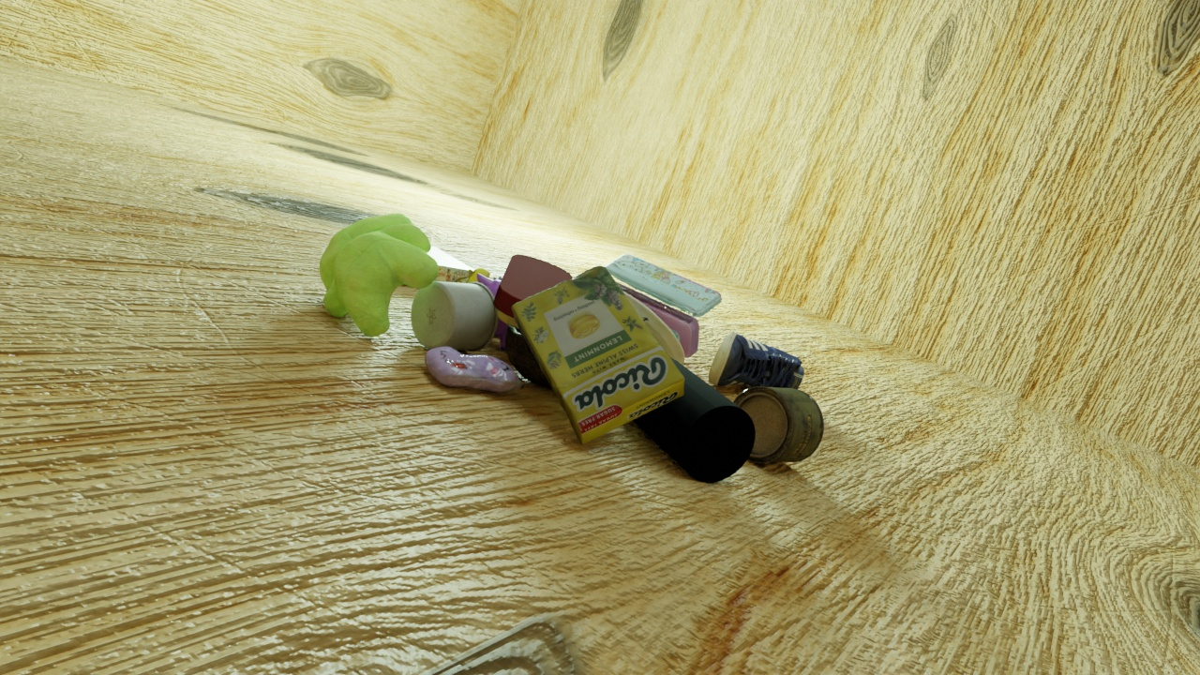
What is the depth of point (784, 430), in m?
0.99
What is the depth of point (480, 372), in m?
0.90
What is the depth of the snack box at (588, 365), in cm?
90.1
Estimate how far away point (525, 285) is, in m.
1.02
